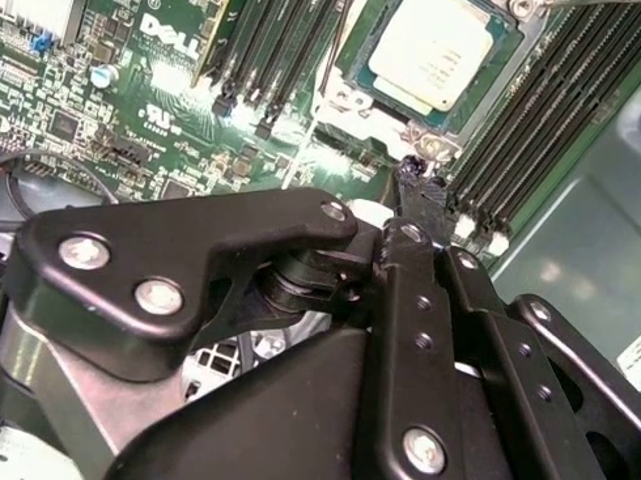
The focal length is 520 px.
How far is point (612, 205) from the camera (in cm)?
21.6
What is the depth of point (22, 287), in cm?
6.5
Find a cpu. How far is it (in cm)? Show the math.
Pixel: (432, 45)
Edge pixels: (388, 22), (474, 75)
Span in pixels = √((474 − 388)² + (75 − 22)²) = 101 px
Physical span ≈ 4.3 cm
Distance = focal length × physical span ÷ span in pixels = 520 × 4.3 ÷ 101 = 22.1 cm
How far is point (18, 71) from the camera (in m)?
0.229
